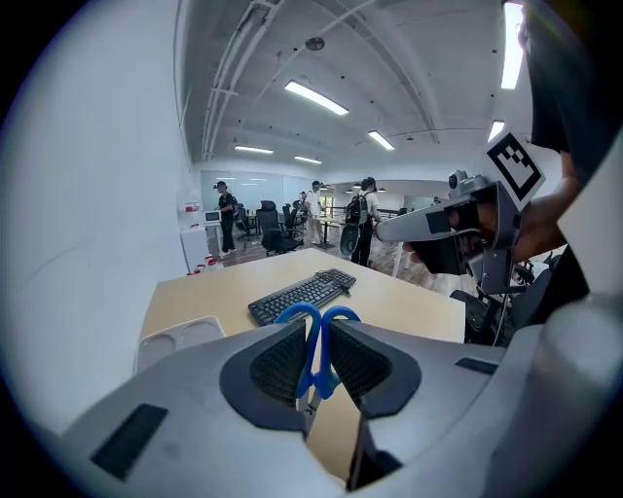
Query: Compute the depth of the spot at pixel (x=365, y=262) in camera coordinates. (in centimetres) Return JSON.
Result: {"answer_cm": 215.9}
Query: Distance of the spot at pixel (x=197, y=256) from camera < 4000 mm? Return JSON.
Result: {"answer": true}
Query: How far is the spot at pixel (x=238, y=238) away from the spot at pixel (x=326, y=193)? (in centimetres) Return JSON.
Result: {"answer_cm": 395.8}
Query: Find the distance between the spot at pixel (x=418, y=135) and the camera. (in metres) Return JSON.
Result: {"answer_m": 3.161}
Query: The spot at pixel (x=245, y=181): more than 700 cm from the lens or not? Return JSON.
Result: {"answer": false}
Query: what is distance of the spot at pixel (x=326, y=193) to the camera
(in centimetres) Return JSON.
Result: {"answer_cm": 606.9}
